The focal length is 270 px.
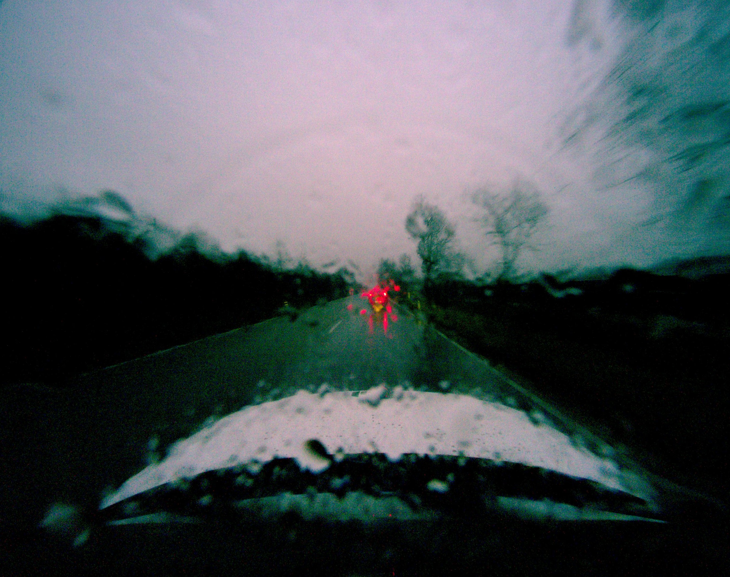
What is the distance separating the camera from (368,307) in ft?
69.7

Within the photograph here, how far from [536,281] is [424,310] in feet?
28.5

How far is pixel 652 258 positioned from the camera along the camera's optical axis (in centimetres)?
505

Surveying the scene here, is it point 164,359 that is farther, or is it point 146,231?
point 146,231

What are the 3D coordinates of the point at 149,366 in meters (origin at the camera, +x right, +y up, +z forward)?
(-4.64, -1.65, 5.75)

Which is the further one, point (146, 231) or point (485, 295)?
point (485, 295)

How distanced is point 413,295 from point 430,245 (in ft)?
33.9

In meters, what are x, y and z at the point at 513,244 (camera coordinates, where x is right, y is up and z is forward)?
(8.43, 2.46, 16.10)

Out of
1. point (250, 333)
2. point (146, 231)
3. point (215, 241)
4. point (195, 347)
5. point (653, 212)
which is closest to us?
point (653, 212)

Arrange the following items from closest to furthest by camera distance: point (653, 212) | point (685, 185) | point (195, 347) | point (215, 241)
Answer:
point (685, 185)
point (653, 212)
point (195, 347)
point (215, 241)

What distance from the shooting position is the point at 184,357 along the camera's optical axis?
651 cm

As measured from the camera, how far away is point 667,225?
16.7 ft

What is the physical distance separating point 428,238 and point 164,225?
20764 mm

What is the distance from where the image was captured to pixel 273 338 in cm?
874

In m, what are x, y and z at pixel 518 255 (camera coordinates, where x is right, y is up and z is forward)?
(8.66, 1.81, 15.99)

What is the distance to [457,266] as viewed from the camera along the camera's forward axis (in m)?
23.2

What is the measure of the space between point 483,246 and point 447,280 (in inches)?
442

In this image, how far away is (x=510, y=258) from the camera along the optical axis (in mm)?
15121

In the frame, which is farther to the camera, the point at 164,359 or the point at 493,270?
the point at 493,270

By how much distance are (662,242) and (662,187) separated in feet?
4.06

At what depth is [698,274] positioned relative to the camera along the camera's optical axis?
4499 mm

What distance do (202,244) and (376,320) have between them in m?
13.9

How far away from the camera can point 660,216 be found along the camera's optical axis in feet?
19.1
